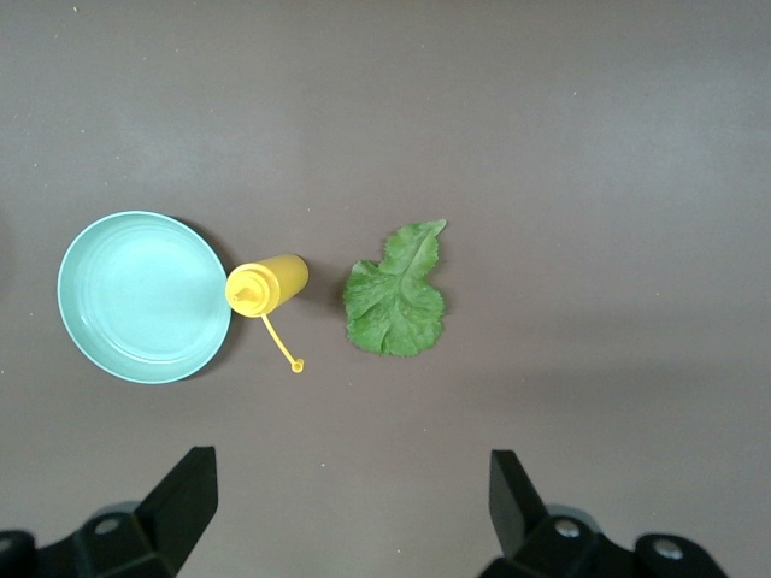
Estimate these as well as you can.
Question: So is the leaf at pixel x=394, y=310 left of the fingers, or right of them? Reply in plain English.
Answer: Measured against the claw, the leaf at pixel x=394, y=310 lies right.

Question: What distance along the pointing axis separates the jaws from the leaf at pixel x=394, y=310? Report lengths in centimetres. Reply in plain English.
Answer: Depth-wise, along the approach, the leaf at pixel x=394, y=310 lies in front of the fingers by 37.4 cm.

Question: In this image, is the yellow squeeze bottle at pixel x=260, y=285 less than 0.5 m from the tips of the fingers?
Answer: yes

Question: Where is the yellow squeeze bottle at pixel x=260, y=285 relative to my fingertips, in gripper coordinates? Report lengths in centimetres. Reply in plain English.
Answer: In the gripper's own frame, the offset from the fingertips to the yellow squeeze bottle at pixel x=260, y=285 is 9.3 cm to the left, 3.7 cm up and 23.1 cm forward.

